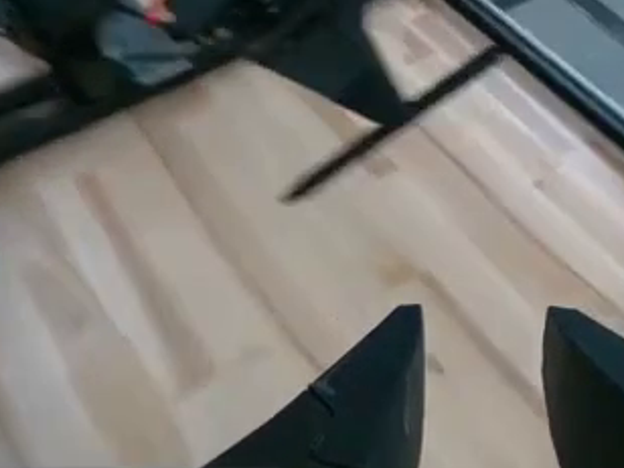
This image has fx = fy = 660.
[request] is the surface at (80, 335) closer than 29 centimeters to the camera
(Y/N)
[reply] N
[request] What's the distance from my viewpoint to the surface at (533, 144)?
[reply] 59.3 centimeters
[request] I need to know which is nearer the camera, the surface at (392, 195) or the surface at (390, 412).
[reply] the surface at (390, 412)
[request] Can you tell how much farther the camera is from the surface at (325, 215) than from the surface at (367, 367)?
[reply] 48.8 centimeters
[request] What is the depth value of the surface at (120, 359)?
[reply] 51.4 centimeters
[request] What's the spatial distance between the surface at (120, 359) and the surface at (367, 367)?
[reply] 46.2 centimeters
